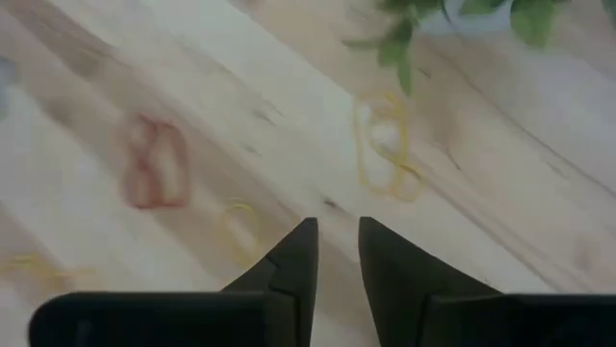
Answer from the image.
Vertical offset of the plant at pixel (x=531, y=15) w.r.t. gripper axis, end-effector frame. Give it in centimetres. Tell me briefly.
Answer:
Just 7.1 cm up.
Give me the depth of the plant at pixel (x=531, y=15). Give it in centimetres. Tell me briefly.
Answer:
Approximately 11.8 cm.
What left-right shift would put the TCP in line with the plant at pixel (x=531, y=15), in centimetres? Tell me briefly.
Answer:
About 7.4 cm to the right, I think.
